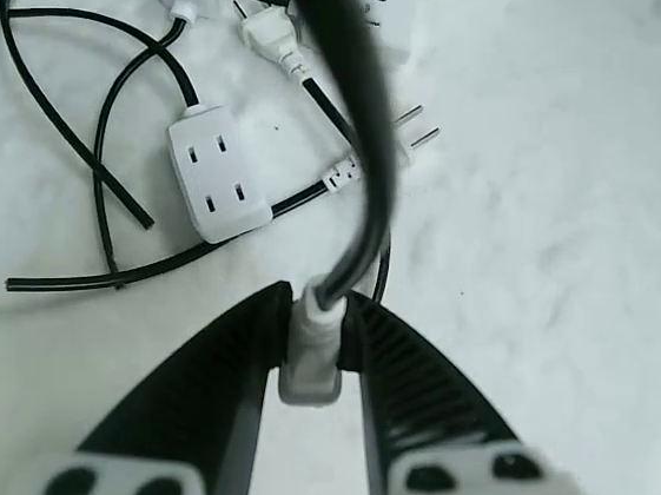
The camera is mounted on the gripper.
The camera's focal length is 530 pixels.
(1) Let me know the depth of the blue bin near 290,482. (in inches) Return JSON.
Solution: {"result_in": null}
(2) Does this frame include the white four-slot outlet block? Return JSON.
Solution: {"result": true}
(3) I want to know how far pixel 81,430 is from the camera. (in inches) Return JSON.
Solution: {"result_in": 8.1}
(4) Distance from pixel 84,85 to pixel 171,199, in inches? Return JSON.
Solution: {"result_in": 2.8}
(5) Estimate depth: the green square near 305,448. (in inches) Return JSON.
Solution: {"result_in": null}
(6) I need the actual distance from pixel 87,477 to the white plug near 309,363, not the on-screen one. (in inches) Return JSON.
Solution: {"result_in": 2.4}
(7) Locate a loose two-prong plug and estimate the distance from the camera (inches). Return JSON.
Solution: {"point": [405, 154], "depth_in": 8.6}
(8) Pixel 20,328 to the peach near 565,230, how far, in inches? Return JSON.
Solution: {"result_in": null}
